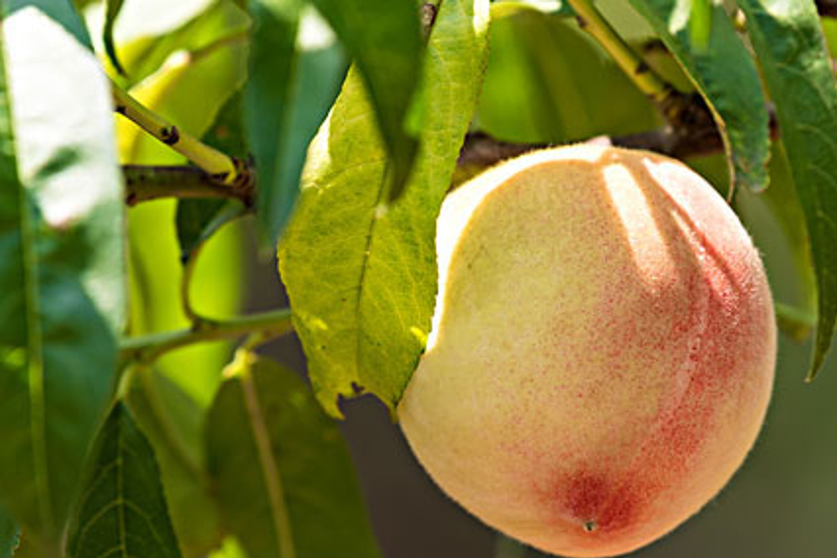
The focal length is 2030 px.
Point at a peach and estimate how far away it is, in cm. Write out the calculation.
Position in the image: (592, 350)
Edges: (557, 551), (623, 150)
Span in pixels = √((623 - 557)² + (551 - 150)²) = 406 px
True span ≈ 7.0 cm
Distance = focal length · true span / span in pixels = 2030 · 7.0 / 406 = 35.0 cm
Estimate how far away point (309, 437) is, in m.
0.44
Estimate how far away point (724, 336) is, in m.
0.35
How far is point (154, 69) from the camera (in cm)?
45.2
